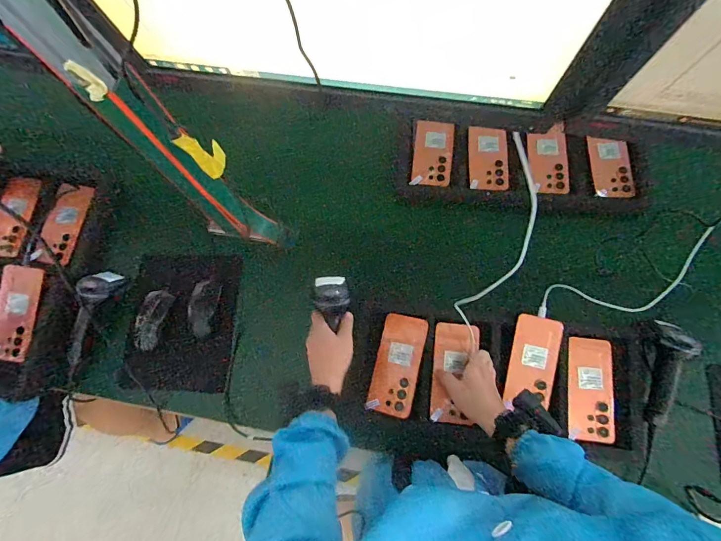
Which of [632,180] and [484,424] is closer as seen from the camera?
[484,424]

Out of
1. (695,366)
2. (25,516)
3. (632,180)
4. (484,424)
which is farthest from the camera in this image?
(25,516)

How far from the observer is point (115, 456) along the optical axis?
133.5 cm

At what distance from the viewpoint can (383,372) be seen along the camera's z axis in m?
0.676

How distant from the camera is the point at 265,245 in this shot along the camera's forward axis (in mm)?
737

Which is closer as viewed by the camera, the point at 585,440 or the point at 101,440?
the point at 585,440

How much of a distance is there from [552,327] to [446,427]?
248mm

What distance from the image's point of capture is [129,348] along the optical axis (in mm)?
692

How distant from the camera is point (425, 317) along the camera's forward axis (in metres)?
0.694

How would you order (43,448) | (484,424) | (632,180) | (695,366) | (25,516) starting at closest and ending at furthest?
(484,424)
(695,366)
(632,180)
(43,448)
(25,516)

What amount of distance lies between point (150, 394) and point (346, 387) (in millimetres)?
347

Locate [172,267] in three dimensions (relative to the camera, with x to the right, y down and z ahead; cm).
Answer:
(-35.2, -0.5, 72.6)

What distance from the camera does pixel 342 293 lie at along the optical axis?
61.3 cm

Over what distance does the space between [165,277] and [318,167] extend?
351mm

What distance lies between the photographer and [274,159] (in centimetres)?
69.9

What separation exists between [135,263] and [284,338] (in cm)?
31.3

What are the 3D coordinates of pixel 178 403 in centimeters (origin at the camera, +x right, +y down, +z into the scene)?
(-32.2, 23.6, 68.6)

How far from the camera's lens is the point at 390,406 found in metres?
0.656

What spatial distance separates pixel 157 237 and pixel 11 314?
0.275m

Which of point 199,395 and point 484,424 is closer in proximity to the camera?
point 484,424

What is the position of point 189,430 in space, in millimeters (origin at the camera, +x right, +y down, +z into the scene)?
(-592, 554, 1343)

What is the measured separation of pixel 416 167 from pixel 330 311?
0.355 m

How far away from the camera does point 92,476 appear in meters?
1.325
